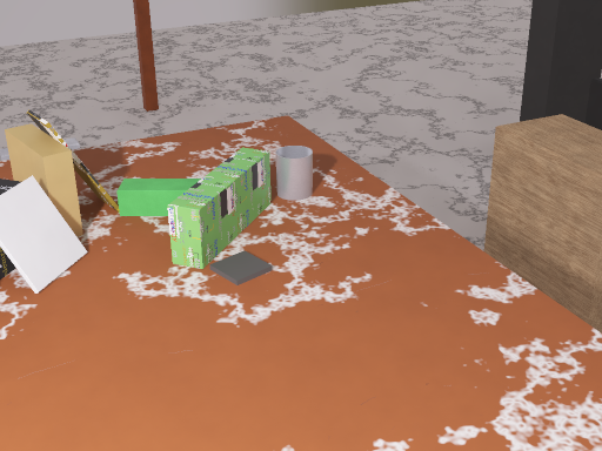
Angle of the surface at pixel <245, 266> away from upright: 90 degrees
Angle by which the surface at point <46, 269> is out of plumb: 34 degrees
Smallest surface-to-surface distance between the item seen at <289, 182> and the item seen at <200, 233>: 2.1 cm
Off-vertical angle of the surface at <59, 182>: 0 degrees
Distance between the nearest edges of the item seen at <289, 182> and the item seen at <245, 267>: 16.0 cm
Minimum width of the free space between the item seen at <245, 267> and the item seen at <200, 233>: 0.7 cm
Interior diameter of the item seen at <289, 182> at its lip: 4.6 cm
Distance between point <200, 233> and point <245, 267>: 6.2 cm
